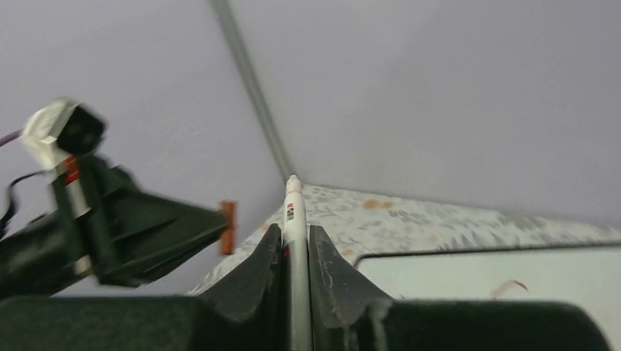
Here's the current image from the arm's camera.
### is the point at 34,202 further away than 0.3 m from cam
yep

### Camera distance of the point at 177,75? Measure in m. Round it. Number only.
0.80

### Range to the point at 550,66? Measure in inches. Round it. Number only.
22

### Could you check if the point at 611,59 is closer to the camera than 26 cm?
nope

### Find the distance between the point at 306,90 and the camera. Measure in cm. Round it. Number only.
86

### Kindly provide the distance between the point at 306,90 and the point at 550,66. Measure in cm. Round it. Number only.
47

